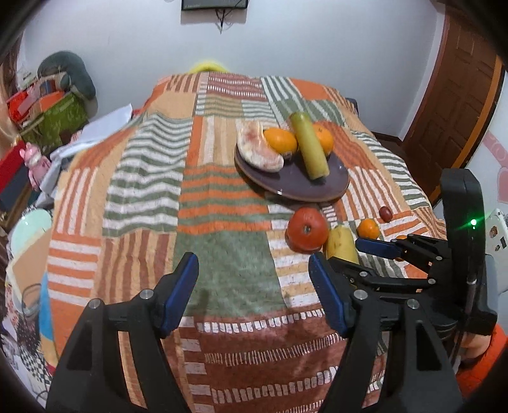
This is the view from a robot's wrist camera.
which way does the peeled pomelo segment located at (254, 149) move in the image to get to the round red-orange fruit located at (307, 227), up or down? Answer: down
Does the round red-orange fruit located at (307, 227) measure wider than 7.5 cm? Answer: no
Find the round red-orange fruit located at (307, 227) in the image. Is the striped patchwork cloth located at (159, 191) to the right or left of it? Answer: left
